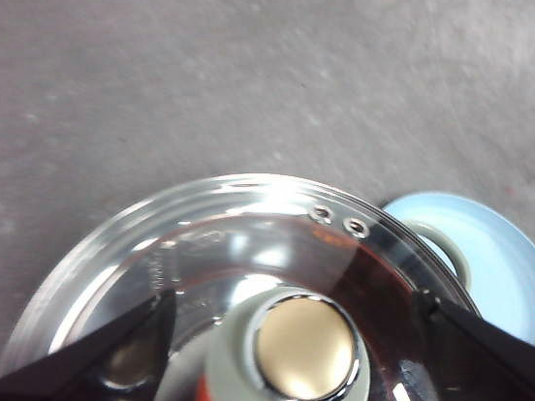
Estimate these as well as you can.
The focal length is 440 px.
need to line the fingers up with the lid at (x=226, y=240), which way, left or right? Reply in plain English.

Measured against the claw, the lid at (x=226, y=240) lies left.

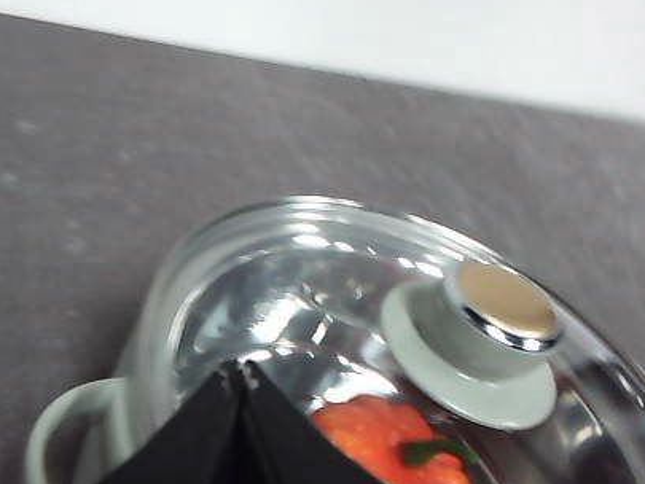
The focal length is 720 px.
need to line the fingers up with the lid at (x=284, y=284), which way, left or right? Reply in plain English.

Measured against the claw, the lid at (x=284, y=284) lies right.

